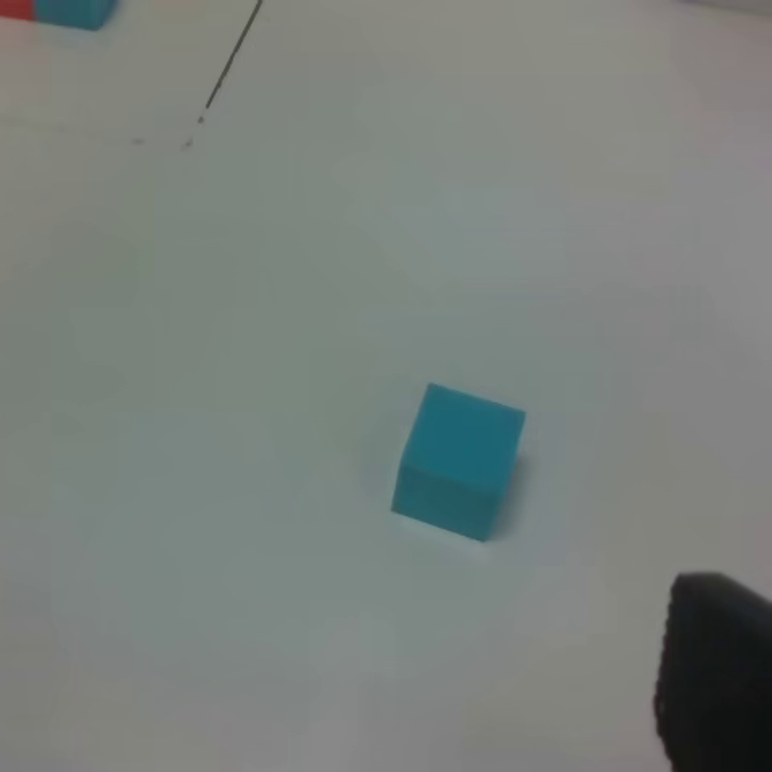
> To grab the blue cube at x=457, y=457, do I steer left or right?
Right.
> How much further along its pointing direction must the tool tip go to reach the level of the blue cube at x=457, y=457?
25.5 centimeters.
